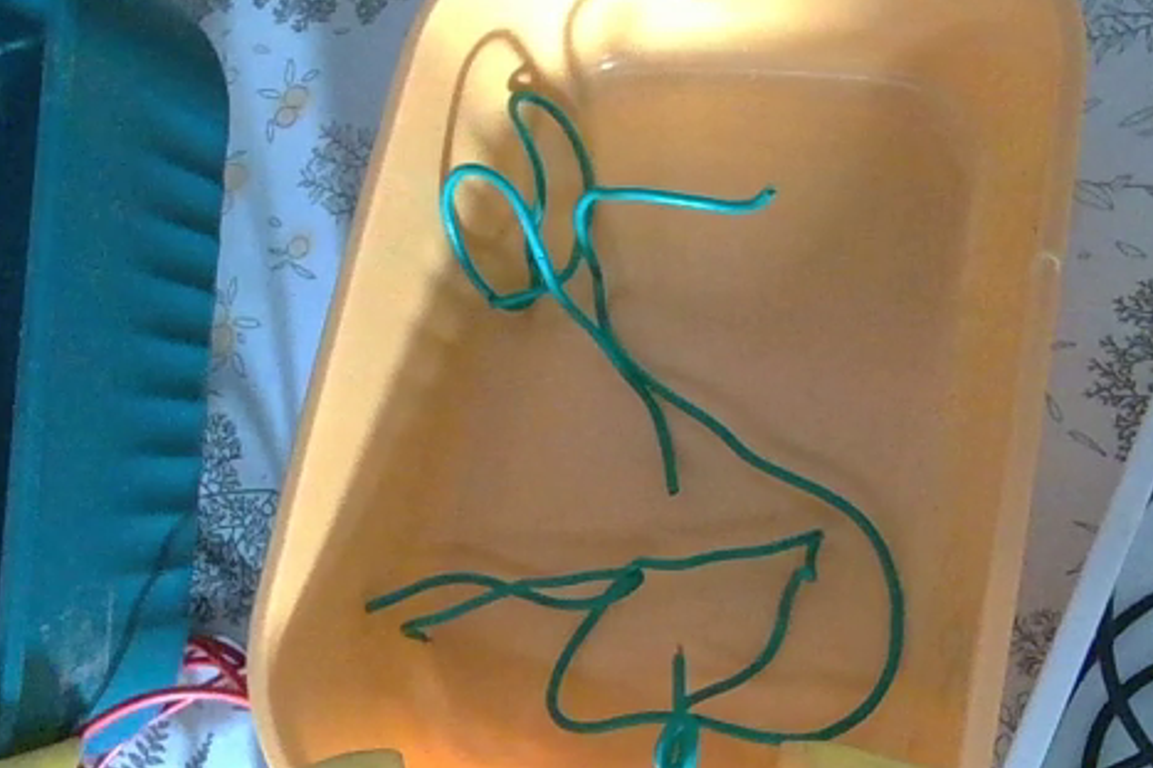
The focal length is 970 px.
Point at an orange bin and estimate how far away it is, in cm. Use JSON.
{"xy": [860, 45], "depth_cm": 25.7}
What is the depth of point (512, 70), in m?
0.26
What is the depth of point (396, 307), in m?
0.26
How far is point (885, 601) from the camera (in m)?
0.25
